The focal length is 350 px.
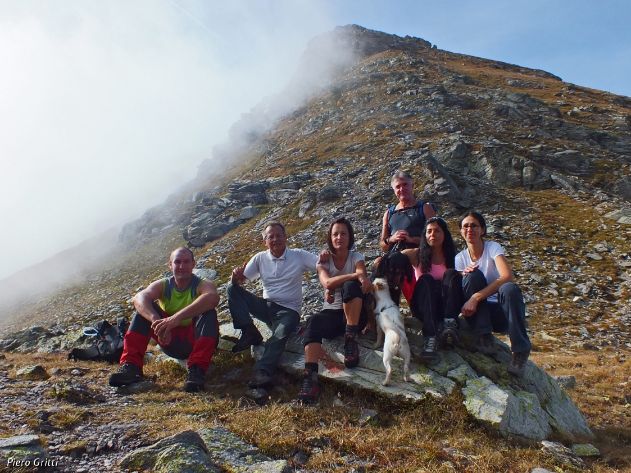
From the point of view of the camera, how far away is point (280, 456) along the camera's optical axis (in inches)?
158

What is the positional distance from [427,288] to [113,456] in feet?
16.4

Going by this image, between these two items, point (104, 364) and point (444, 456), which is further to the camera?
point (104, 364)

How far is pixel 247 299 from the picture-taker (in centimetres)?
707

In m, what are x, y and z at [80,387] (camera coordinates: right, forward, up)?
(-3.62, 5.43, -2.34)

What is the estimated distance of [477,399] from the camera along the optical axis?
4.99m

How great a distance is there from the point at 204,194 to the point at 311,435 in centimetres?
4555

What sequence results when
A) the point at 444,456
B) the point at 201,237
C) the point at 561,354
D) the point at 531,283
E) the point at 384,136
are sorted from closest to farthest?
1. the point at 444,456
2. the point at 561,354
3. the point at 531,283
4. the point at 201,237
5. the point at 384,136

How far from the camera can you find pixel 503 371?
6034 mm

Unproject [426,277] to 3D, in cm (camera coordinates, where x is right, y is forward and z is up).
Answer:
(200, 628, -75)

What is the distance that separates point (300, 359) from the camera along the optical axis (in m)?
6.48

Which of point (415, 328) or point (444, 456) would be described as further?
point (415, 328)

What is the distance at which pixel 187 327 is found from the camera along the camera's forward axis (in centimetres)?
665

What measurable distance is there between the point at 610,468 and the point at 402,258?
400cm

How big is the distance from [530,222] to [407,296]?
66.9ft

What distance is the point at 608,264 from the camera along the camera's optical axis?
18.0 meters

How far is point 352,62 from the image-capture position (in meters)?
73.6

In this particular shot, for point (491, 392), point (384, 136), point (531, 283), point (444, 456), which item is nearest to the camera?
point (444, 456)

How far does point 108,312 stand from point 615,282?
1123 inches

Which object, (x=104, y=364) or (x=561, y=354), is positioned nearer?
(x=104, y=364)

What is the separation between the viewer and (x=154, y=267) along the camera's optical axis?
105 ft

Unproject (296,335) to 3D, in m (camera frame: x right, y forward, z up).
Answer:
(-0.39, 7.20, -2.05)

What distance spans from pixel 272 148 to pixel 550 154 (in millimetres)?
35111
